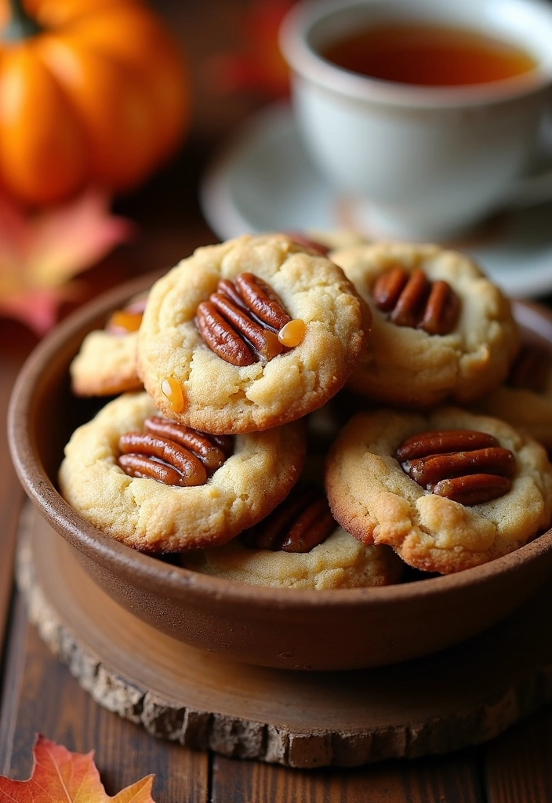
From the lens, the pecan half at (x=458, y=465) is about 13 inches away.
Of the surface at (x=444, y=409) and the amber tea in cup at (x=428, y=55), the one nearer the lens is the surface at (x=444, y=409).
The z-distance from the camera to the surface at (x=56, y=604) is 15 inches.
